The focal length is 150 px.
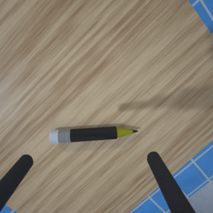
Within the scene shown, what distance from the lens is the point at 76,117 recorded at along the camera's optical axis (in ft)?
0.678

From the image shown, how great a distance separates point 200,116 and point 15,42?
0.897ft

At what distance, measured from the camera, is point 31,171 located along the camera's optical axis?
21.8 centimetres

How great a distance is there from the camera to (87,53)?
191 millimetres

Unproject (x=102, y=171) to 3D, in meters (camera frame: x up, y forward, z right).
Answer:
(-0.101, 0.228, -0.007)

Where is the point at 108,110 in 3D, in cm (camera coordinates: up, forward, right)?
(-0.5, 20.9, 0.3)

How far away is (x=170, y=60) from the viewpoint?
0.202m

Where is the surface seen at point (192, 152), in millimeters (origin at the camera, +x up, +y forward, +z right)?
(-74, 235, 136)

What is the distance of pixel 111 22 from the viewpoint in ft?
0.609

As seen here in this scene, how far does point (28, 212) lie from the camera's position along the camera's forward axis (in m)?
0.231

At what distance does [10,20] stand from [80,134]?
0.534ft

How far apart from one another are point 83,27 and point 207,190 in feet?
4.604

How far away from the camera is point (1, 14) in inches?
6.81

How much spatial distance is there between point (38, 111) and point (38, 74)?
5.0cm

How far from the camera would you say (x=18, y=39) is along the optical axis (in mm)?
180

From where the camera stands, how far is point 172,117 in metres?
0.220

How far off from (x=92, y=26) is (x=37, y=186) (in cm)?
24.1
